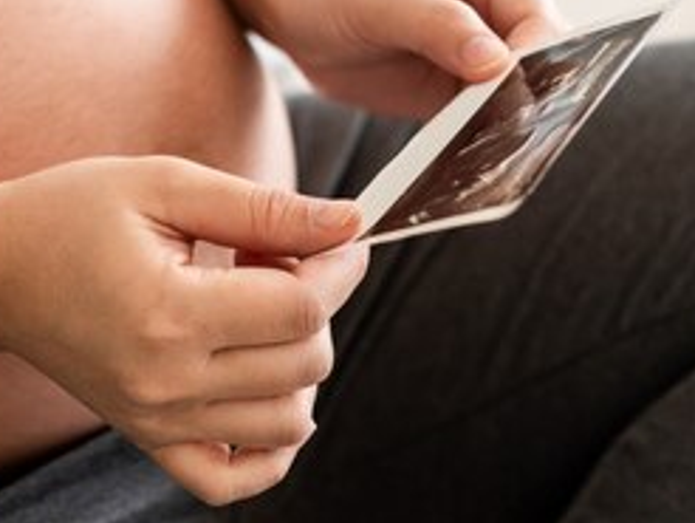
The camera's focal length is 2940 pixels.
- Let me know the depth of the surface at <21, 332>.
- about 73.4 centimetres
- From where this photo was taken, how far away is the ultrasound photo at <512, 134>?
- about 74.9 centimetres
- Could you estimate how far the surface at <165, 428> is from the camera?
- about 72.1 centimetres
